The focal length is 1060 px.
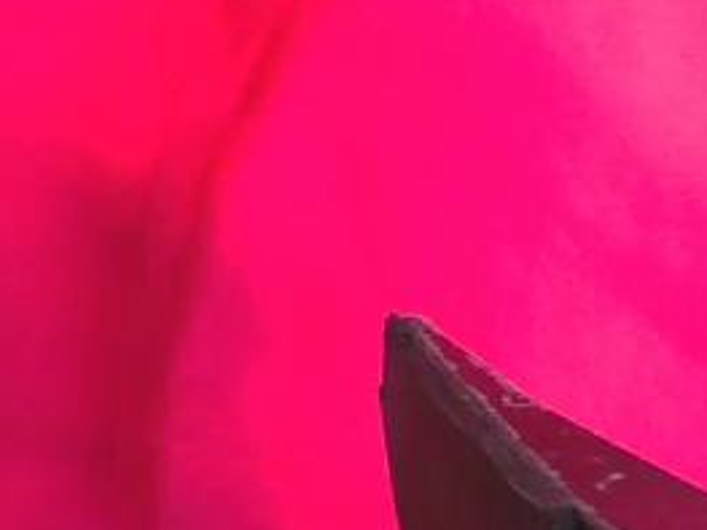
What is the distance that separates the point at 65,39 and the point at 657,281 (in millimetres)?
165

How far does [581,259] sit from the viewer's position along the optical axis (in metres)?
0.272

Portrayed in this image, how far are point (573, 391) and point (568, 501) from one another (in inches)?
7.71

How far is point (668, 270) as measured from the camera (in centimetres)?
28.6

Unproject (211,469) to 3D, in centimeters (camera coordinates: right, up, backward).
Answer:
(-3.2, -4.5, -23.1)

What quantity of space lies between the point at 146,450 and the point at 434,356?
0.115 m

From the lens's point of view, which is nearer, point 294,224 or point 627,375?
point 294,224

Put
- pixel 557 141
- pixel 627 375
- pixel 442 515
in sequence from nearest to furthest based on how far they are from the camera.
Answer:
pixel 442 515 < pixel 557 141 < pixel 627 375

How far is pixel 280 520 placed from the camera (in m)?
0.241

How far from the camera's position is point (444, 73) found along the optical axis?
0.804ft

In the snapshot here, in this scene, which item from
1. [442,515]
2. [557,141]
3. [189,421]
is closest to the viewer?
[442,515]

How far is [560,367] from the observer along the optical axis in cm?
27.4

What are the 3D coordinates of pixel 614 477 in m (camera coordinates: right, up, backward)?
(0.021, -0.018, -0.093)

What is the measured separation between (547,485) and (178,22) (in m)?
0.150

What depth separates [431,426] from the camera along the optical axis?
12.0cm

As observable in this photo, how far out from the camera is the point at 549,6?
0.842 feet

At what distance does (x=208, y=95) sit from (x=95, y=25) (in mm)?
28

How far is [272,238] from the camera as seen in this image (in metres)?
0.231

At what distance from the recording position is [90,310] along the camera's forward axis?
213 mm

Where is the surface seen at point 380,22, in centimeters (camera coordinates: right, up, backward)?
(0.6, 5.4, -23.5)

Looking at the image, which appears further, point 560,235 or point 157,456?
point 560,235

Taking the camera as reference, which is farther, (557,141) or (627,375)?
(627,375)

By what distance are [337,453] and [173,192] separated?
0.073 meters
